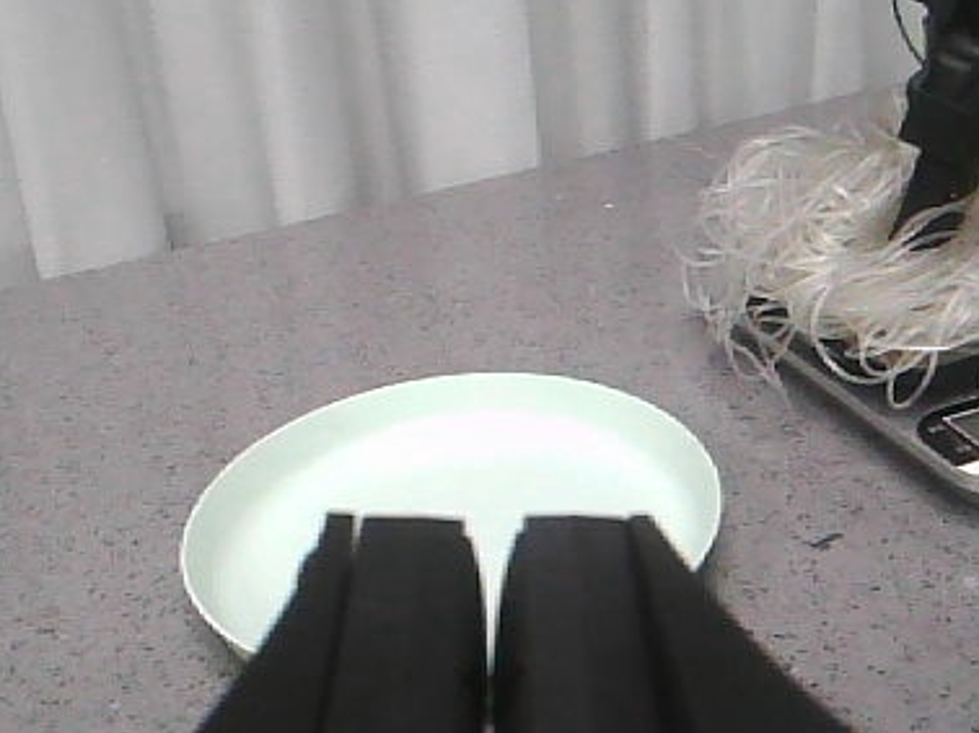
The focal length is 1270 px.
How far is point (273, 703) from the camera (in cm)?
8.3
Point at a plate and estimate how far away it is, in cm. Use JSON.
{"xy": [480, 449], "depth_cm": 49.8}
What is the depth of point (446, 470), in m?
0.487
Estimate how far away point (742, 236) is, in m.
0.520
